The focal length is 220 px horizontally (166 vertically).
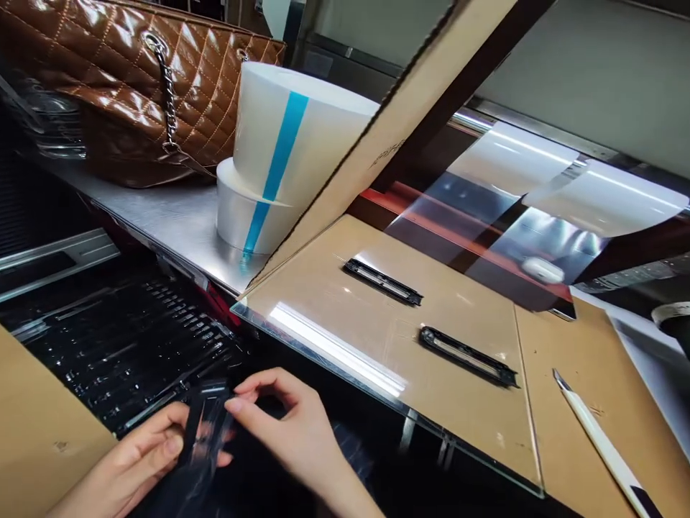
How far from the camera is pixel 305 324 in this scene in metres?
1.01

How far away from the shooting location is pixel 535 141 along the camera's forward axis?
0.33m

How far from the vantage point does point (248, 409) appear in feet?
0.57

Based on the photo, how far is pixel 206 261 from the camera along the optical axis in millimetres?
264

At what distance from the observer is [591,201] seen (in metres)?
0.36

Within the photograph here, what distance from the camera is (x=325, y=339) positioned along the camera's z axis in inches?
39.88

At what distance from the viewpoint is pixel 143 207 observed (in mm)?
263

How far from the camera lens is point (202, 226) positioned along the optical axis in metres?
0.29

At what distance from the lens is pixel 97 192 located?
246 millimetres
